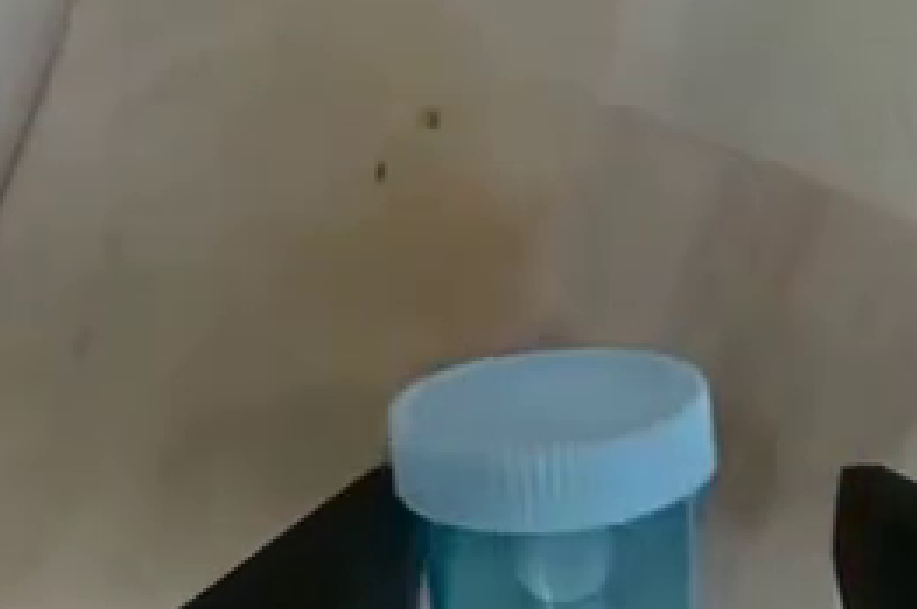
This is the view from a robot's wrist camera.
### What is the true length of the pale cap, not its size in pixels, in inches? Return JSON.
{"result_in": 1.0}

